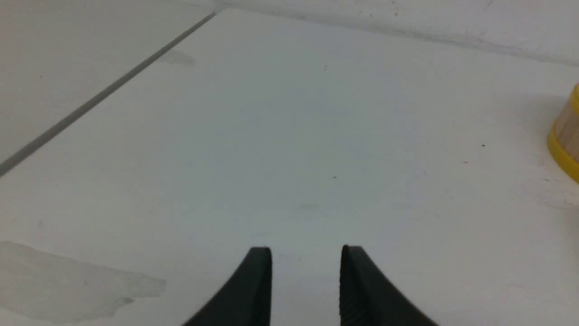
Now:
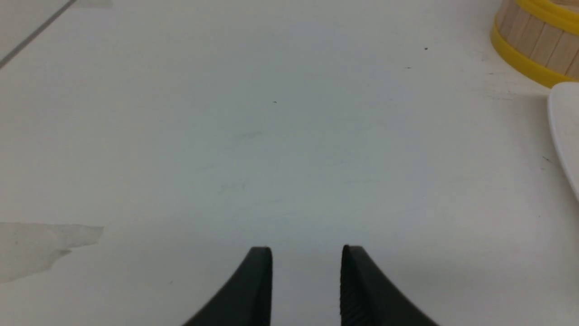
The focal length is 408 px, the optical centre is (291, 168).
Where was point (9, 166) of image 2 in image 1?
[87, 207]
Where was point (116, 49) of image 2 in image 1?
[192, 108]
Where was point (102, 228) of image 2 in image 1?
[165, 281]
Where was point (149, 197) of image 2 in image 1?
[210, 257]
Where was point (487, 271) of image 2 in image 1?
out of view
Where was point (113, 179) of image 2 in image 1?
[179, 234]
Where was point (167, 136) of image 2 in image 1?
[231, 199]
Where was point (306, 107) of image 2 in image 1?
[363, 188]
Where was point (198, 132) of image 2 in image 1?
[260, 199]
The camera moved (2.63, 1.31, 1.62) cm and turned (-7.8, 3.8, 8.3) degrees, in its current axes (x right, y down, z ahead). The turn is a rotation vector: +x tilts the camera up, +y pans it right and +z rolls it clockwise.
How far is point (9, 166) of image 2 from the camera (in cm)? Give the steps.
Match in image 1: (87, 207)
Lens distortion: small
With the camera's turn undone = (87, 207) rotated by (7.8, -3.8, -8.3) degrees = (58, 184)
Shift in x = 58 − 9 = 49 px
Pixels from centre = 58 − 291 = -233 px
Depth = (focal length × move right − pixels from centre × move ahead) ÷ shift = (408 × 2.63 − (-233) × 1.62) ÷ 49 = (1073.04 − (-377.46)) ÷ 49 = 1450.5 ÷ 49 = 29.6 cm
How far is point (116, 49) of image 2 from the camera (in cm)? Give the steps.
Match in image 1: (192, 108)
Lens distortion: small
With the camera's turn undone = (192, 108) rotated by (7.8, -3.8, -8.3) degrees = (147, 66)
Shift in x = 147 − 116 = 31 px
Pixels from centre = 147 − 291 = -144 px
Depth = (focal length × move right − pixels from centre × move ahead) ÷ shift = (408 × 2.63 − (-144) × 1.62) ÷ 31 = (1073.04 − (-233.28)) ÷ 31 = 1306.32 ÷ 31 = 42.1 cm
